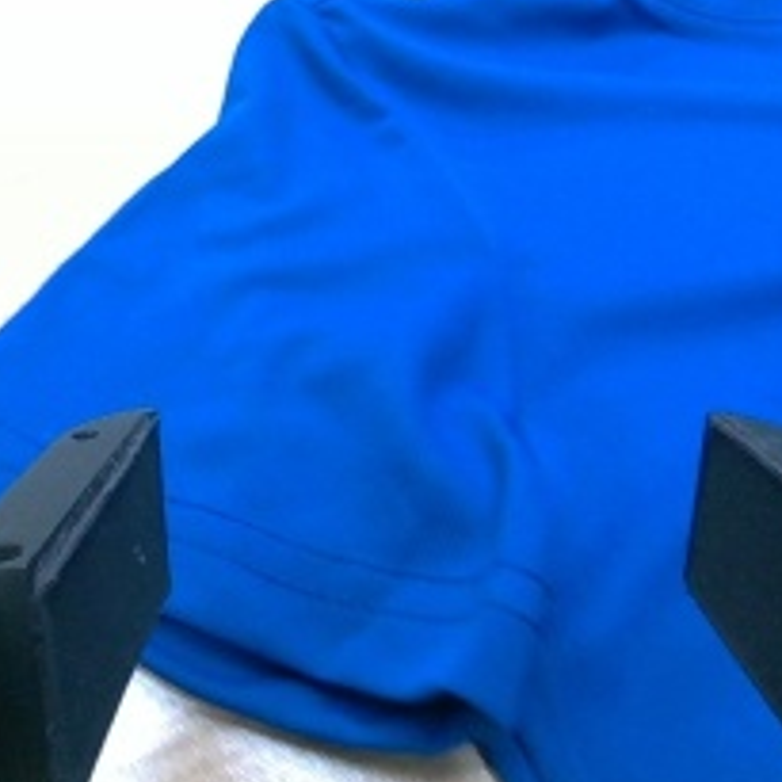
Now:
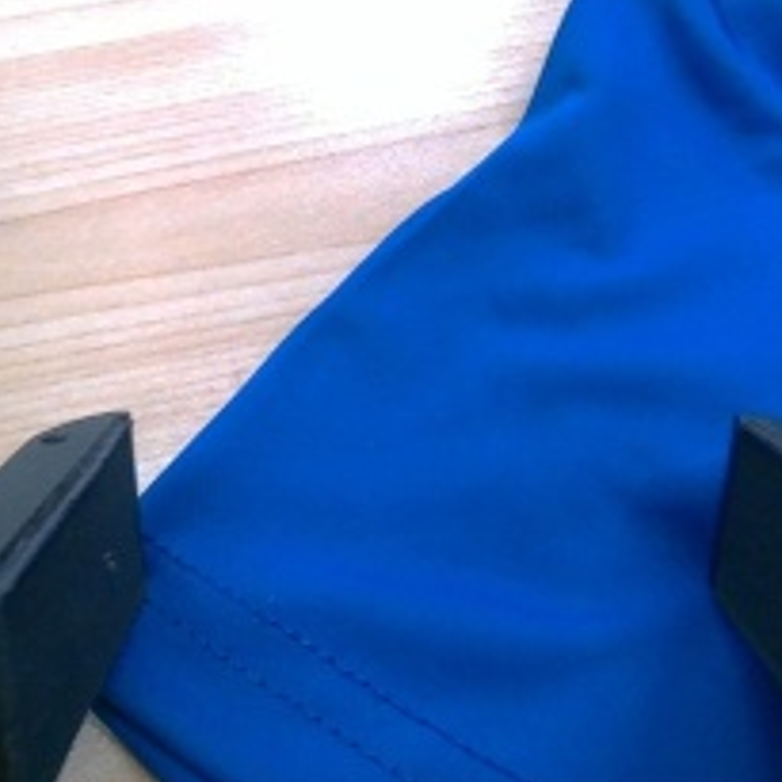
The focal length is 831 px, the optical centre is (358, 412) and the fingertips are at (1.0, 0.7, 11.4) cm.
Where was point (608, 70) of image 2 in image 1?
[270, 89]
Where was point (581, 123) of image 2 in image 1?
[256, 127]
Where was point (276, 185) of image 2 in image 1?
[33, 188]
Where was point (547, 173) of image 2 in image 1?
[234, 161]
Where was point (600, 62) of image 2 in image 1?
[267, 86]
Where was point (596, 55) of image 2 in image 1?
[264, 81]
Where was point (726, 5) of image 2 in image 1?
[341, 40]
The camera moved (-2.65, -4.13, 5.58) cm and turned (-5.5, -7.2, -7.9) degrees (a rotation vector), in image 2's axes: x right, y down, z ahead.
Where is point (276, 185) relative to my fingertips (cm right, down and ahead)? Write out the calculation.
Same point in image 1: (33, 188)
Lens distortion: small
With the camera's turn undone = (33, 188) rotated by (5.5, 7.2, 7.9) degrees = (178, 75)
Parallax in y = 75 − 185 = -110 px
Pixels from centre = 75 − 412 = -337 px
Depth = (focal length × move down − pixels from centre × move ahead) / parallax = (831 × (-4.13) − (-337) × 5.58) / (-110) = (-3432.03 − (-1880.46)) / (-110) = -1551.57 / (-110) = 14.1 cm
Right of the camera = (x − centre x) × depth / focal length = (276 − 358) × 14.1 / 831 = -1.4 cm
Down from the camera = (y − centre y) × depth / focal length = (185 − 412) × 14.1 / 831 = -3.9 cm
From the fingertips = (right, down, depth) − fingertips = (-1.4, -3.9, 14.1) − (1.0, 0.7, 11.4) = (-2.4, -4.6, 2.7) cm
If I closed now, would that point be between the fingertips? no
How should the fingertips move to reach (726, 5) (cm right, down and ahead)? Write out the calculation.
Same point in image 1: (341, 40)
Lens distortion: small
With the camera's turn undone = (341, 40) rotated by (5.5, 7.2, 7.9) degrees = (508, -56)
Parallax in x = 508 − 726 = -218 px
Pixels from centre = 508 − 358 = 150 px
Depth = (focal length × move right − pixels from centre × move ahead) / parallax = (831 × (-2.65) − 150 × 5.58) / (-218) = (-2202.15 − 837) / (-218) = -3039.15 / (-218) = 13.9 cm
Right of the camera = (x − centre x) × depth / focal length = (726 − 358) × 13.9 / 831 = 6.2 cm
Down from the camera = (y − centre y) × depth / focal length = (5 − 412) × 13.9 / 831 = -6.8 cm
From the fingertips = (right, down, depth) − fingertips = (6.2, -6.8, 13.9) − (1.0, 0.7, 11.4) = (5.2, -7.5, 2.5) cm
If I closed now, would that point be between the fingertips? no
